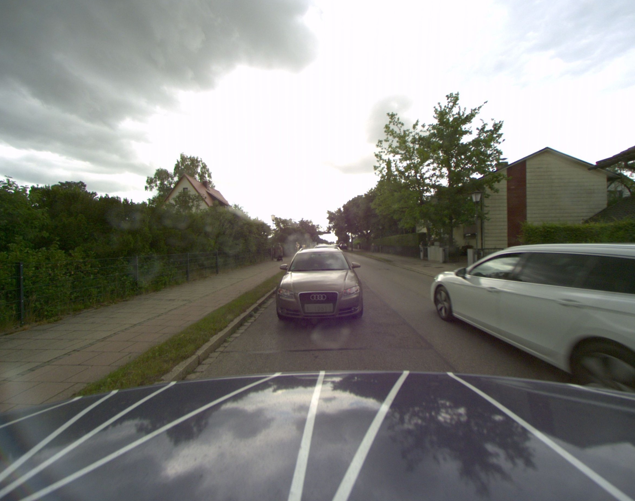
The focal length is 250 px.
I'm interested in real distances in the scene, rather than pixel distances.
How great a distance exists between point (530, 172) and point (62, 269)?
89.0 ft

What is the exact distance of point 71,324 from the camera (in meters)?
4.99

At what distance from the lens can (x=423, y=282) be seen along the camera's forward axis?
10.1 meters

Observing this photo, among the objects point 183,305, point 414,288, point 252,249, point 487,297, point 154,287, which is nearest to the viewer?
point 487,297

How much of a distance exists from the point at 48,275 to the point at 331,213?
187 feet

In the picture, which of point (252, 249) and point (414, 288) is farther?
point (252, 249)

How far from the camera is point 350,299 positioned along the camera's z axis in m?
4.63

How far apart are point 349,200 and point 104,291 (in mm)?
48351

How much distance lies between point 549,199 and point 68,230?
27.9m

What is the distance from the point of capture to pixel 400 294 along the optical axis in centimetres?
795

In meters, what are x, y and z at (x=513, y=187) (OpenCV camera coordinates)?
(15.57, -5.03, 19.24)

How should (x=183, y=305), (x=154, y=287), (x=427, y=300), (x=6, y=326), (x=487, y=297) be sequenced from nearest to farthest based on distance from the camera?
(x=487, y=297) < (x=6, y=326) < (x=183, y=305) < (x=427, y=300) < (x=154, y=287)

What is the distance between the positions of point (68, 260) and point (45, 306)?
6.06ft

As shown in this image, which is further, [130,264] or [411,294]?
[411,294]

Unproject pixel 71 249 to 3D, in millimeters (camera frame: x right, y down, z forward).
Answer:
(-6361, -23, 6584)

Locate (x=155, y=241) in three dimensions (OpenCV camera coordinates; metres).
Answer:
(-5.40, -0.32, 8.46)

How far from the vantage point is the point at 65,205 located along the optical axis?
24.2ft

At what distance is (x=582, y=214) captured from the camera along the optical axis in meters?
19.0

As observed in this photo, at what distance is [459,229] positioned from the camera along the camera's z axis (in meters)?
23.7

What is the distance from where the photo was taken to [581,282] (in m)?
2.33

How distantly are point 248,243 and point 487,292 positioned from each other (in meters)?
14.8

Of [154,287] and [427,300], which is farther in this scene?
[154,287]

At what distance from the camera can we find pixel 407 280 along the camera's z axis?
1102 centimetres
